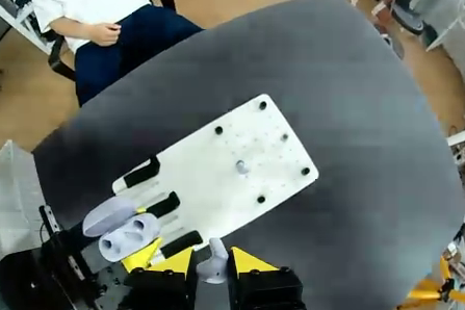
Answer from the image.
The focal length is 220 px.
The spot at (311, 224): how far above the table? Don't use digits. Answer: zero millimetres
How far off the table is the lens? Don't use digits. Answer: three hundred thirty-one millimetres
